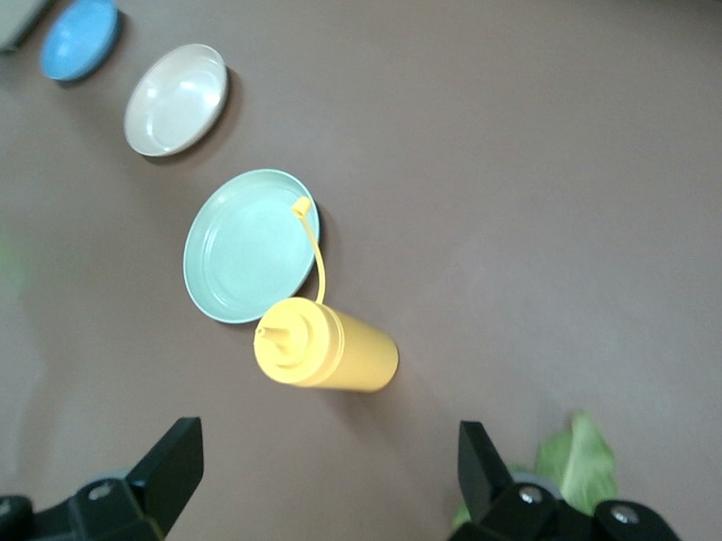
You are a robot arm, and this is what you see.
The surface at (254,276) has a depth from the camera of 54 centimeters.
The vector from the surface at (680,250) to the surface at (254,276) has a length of 44 centimeters.
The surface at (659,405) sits 35 centimeters from the camera.
